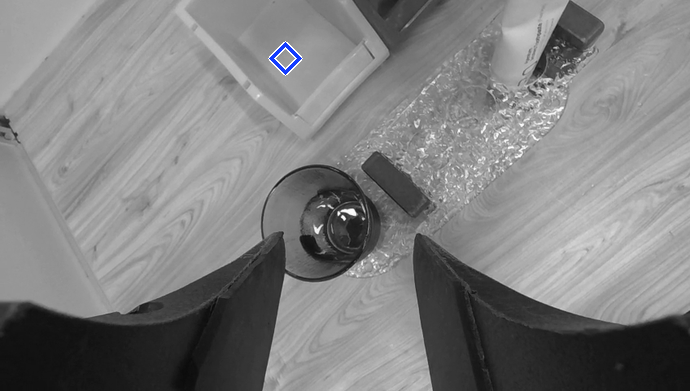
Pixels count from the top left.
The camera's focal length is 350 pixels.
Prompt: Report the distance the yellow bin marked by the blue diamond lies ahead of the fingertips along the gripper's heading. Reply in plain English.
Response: Looks like 29.2 centimeters.

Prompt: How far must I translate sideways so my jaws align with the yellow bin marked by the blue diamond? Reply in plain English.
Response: 7.5 centimeters to the left or so.

